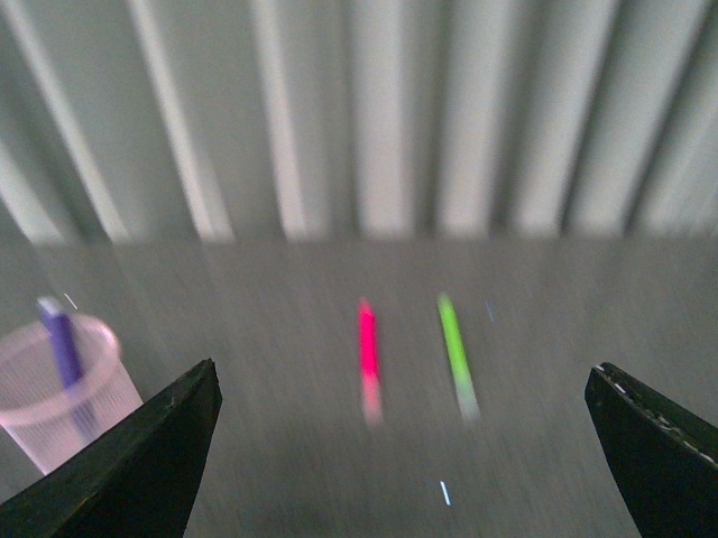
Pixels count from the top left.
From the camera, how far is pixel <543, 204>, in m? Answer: approx. 0.605 metres
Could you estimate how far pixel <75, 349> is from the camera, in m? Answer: approx. 0.336 metres
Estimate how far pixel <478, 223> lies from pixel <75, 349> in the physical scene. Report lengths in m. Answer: approx. 0.496 metres
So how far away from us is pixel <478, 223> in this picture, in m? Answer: approx. 0.626 metres
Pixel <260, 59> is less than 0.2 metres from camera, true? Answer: no
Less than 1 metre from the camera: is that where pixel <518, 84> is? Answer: yes
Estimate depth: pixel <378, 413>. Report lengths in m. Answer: approx. 0.393 metres
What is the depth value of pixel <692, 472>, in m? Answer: approx. 0.071 metres
